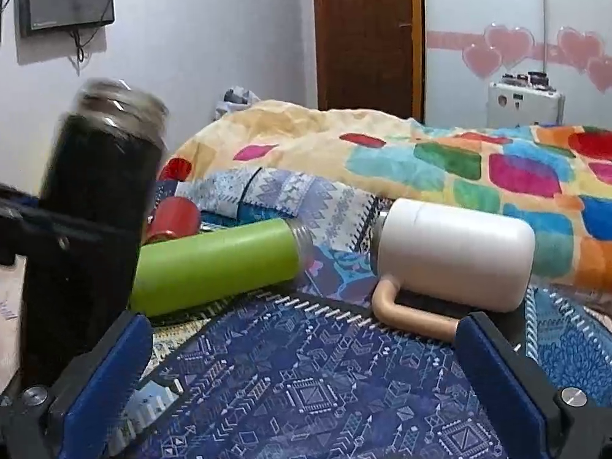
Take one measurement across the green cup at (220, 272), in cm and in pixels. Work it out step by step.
Actual size ≈ 6.6 cm
Opposite edges: (212, 229), (226, 299)
Size in the image = √((226 − 212)² + (299 − 229)²) = 71 px
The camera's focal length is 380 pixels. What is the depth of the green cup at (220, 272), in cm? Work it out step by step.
Depth = focal length × actual size / size in the image = 380 × 6.6 / 71 = 35.3 cm
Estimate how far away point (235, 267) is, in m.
0.330
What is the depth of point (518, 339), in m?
0.264
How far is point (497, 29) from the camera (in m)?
1.700
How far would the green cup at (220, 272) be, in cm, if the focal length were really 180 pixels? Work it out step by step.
Depth = focal length × actual size / size in the image = 180 × 6.6 / 71 = 16.7 cm
